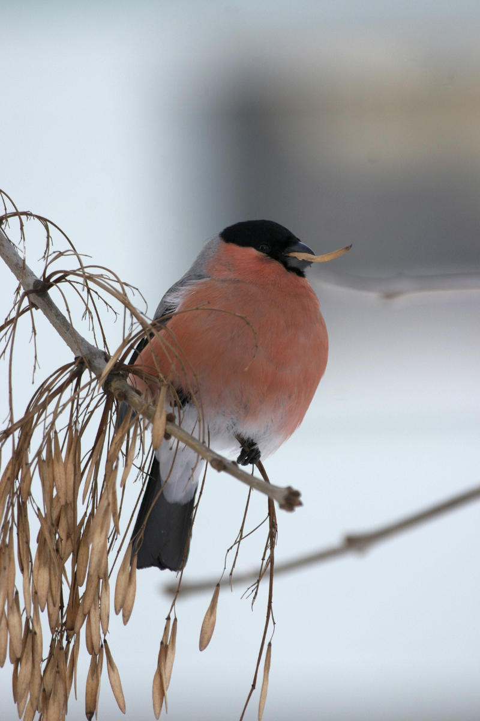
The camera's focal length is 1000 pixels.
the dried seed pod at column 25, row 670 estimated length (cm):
2.9
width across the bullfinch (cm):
8.3
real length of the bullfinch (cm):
16.7
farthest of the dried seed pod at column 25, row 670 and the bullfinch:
bullfinch
